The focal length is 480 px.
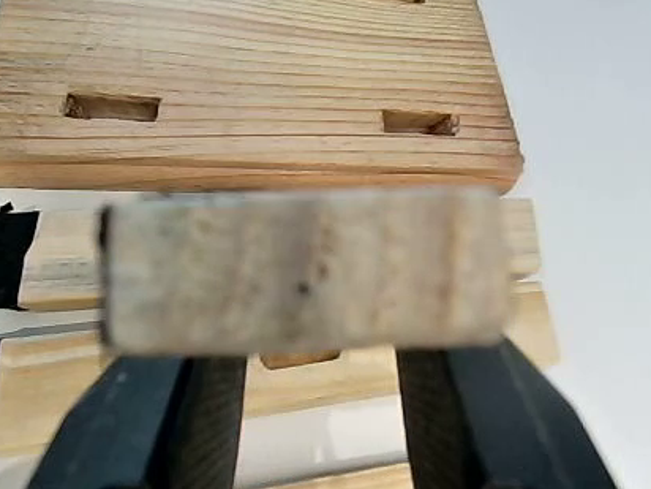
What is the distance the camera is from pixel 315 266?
0.195 ft

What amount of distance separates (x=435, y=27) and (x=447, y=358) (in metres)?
0.187

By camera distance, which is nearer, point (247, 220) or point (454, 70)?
point (247, 220)

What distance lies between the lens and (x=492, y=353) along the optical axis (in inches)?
2.57

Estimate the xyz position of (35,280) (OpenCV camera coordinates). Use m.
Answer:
(-0.091, 0.011, 0.153)

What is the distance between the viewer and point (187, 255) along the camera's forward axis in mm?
60

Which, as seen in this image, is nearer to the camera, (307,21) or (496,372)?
(496,372)

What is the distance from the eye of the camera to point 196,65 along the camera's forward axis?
17.6 centimetres

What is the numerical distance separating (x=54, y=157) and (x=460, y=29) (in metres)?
0.174

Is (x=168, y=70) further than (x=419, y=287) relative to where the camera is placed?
Yes

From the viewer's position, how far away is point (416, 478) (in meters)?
0.080

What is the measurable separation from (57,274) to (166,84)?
7.4cm

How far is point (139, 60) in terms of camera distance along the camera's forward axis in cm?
17.4

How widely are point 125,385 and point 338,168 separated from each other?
0.397 ft

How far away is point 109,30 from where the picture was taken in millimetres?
178

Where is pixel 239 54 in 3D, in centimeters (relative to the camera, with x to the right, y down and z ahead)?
(-3.2, -7.2, 18.2)

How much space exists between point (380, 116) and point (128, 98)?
0.091 metres

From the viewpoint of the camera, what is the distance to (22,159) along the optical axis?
16.0cm

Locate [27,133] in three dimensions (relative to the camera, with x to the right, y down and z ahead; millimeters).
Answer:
(-98, -36, 161)

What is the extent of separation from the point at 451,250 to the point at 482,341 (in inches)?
0.59

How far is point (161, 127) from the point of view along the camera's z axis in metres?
0.165
